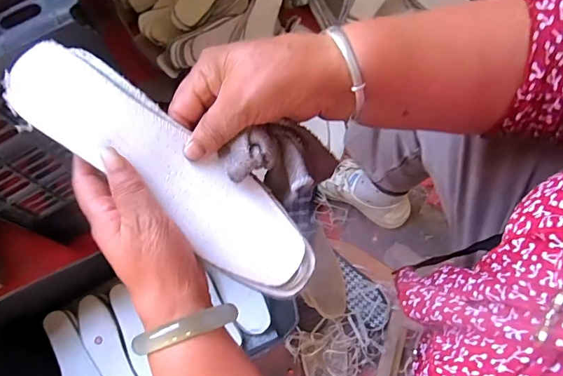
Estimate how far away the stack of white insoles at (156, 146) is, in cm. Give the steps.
Edges: (18, 58), (306, 282)
Actual size ≈ 25.9 cm
Size in pixels = √((306 − 18)² + (282 − 58)²) = 365 px
Focal length ≈ 400 px
Distance = focal length × actual size ÷ size in pixels = 400 × 25.9 ÷ 365 = 28.4 cm
